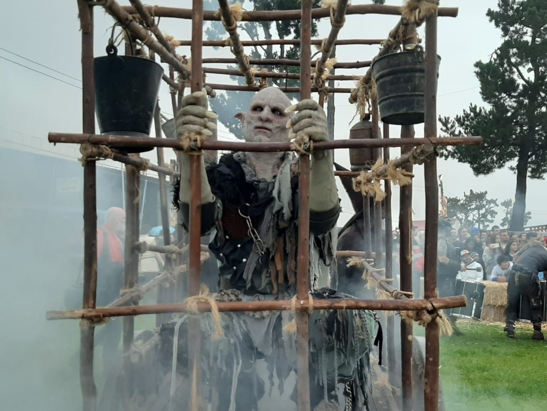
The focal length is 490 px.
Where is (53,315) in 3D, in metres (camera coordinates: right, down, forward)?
(-1.01, 0.50, 2.16)

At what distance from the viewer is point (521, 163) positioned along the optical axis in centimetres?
1763

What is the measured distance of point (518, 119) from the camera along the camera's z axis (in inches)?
687

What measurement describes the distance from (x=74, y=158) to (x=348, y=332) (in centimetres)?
398

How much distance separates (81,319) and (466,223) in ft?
105

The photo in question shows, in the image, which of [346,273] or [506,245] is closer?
[346,273]

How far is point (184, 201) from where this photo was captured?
2.59 m

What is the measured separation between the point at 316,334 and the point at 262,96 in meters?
1.58

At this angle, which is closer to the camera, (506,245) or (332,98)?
(332,98)

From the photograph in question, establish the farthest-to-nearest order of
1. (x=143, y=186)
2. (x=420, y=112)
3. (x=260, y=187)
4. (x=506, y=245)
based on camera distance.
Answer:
1. (x=506, y=245)
2. (x=143, y=186)
3. (x=260, y=187)
4. (x=420, y=112)

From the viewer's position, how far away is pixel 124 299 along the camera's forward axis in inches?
111

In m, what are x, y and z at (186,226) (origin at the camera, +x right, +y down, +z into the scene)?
(-0.51, 0.12, 2.84)

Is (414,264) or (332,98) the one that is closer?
(332,98)

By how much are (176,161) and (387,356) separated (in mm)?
2527

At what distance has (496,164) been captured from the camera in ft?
58.7

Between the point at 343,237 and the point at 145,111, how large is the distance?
330 cm

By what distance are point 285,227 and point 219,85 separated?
1.86m

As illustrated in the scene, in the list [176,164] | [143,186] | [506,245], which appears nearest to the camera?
[176,164]

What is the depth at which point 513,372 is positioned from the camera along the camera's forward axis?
6.23 metres

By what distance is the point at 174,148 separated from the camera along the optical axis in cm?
210

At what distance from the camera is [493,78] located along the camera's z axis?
1726cm

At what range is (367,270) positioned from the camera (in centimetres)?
383

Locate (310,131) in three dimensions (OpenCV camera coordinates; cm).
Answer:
(16, -32, 210)
